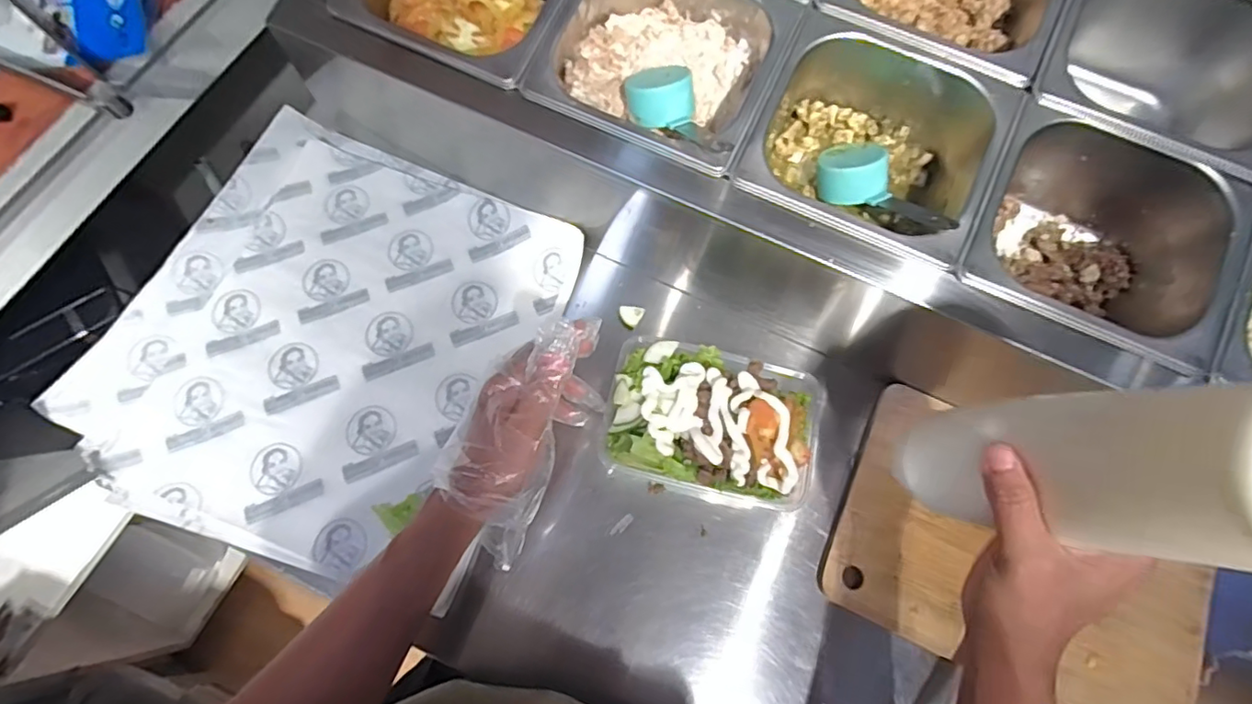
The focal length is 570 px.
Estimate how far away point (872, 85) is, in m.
0.414
